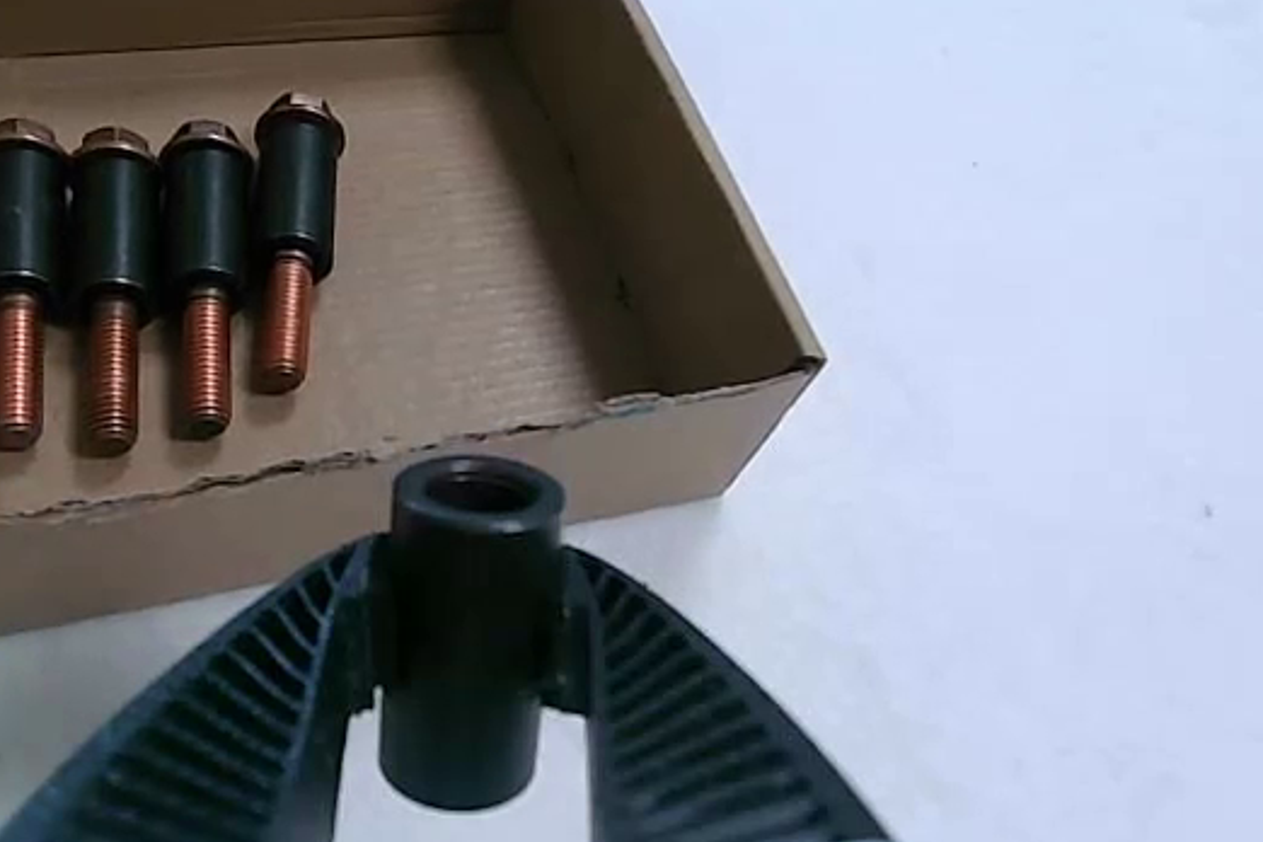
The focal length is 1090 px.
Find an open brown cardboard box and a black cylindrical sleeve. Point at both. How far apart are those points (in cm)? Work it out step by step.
Open brown cardboard box: pixel (320, 487), depth ≈ 17.6 cm
Black cylindrical sleeve: pixel (477, 540), depth ≈ 12.0 cm
Difference in the image plane ≈ 2.7 cm
Depth difference = 17.6 − 12.0 = 5.6 cm
Total distance = √(difference in the image plane² + depth difference²) = √(2.7² + 5.6²) = 6.2 cm
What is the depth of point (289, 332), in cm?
22.2
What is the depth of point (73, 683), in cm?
19.0
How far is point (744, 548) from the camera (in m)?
0.227
